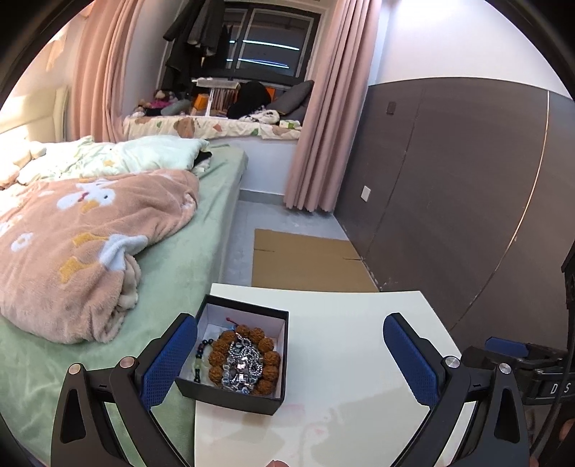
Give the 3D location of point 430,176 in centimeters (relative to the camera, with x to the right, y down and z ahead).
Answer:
(63.4, -32.8, 80.4)

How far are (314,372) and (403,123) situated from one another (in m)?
1.28

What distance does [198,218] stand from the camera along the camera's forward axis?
52.8 cm

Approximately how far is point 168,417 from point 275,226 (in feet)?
4.55

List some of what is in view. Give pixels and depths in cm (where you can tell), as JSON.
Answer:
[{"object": "table", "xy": [341, 341], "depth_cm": 30.5}, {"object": "bed", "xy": [172, 258], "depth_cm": 37.5}, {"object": "dark bead strand", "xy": [198, 354]}, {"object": "brown bead bracelet", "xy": [244, 359]}]

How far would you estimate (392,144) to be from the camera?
1.08 meters

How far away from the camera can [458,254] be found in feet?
2.11

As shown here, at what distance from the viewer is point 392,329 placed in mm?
96

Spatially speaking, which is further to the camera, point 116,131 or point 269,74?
point 269,74

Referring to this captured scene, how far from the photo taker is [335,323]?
1.093 ft

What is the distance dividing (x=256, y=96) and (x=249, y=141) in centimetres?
59.2

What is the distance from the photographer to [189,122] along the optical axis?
52.93 inches

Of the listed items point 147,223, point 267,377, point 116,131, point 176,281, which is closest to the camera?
point 267,377

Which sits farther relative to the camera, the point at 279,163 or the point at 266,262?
the point at 279,163

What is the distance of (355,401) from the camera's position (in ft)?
0.73

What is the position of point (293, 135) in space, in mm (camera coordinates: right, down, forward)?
(37, -866, 1510)

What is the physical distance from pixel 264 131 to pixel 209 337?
5.178 ft

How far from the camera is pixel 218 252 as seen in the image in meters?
0.49
